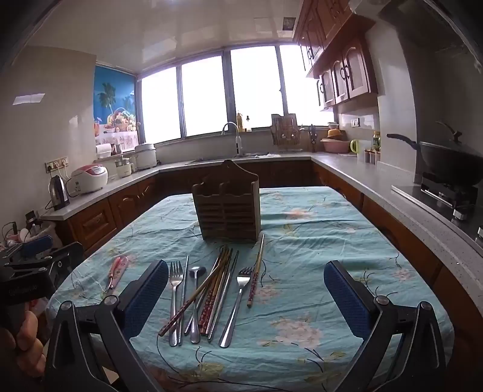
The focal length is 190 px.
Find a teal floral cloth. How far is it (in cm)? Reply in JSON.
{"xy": [294, 340], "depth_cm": 17.3}
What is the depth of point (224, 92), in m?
1.805
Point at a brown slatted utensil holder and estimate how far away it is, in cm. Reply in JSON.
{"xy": [227, 197], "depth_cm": 38.2}
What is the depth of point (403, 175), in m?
0.603
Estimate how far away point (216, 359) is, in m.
0.157
